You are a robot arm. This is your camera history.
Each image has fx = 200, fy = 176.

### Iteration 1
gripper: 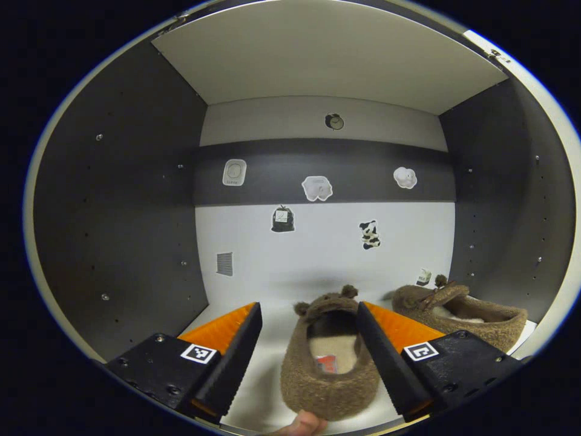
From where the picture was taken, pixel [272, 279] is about 29.4cm away.

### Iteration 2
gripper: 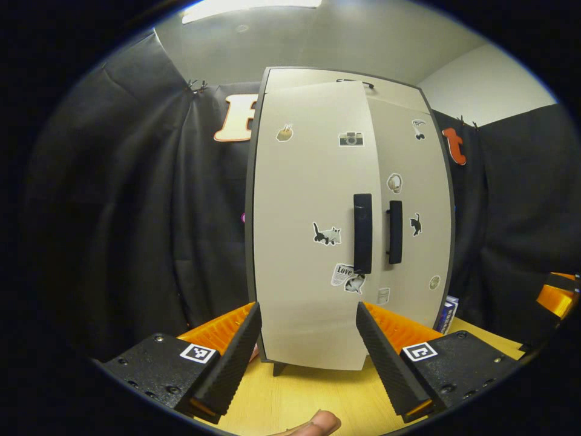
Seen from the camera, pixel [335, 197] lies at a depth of 31.7cm.
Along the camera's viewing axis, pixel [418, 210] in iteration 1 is 29.0cm out.
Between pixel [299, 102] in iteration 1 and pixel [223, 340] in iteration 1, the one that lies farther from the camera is pixel [299, 102] in iteration 1.
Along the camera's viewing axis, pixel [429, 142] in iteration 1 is 28.2cm out.
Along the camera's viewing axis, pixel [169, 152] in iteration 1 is 20.7cm out.
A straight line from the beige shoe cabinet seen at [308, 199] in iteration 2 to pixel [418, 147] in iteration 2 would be 33.8cm long.
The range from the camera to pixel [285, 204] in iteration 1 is 28.7cm.
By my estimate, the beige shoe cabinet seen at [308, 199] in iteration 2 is 33.5cm from the camera.
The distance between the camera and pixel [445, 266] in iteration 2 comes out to 37.1cm.
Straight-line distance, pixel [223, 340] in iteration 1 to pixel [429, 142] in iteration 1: 44.7cm.
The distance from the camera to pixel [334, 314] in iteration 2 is 30.9cm.
